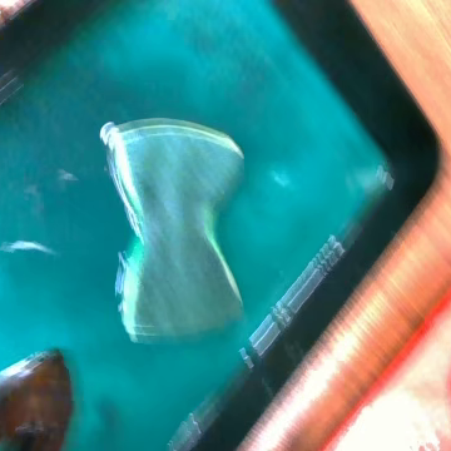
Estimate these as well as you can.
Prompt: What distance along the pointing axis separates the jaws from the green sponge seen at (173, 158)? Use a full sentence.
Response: Counting only the direction the gripper points, the green sponge seen at (173, 158) is ahead of the jaw tips by 96 millimetres.

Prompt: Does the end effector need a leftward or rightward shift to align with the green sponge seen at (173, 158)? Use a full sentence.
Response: Horizontally, the green sponge seen at (173, 158) is offset from the gripper to the left.

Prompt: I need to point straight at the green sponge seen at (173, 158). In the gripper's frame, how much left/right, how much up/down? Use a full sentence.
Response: The alignment correction needed for the green sponge seen at (173, 158) in the gripper frame is 38 millimetres to the left and 23 millimetres up.

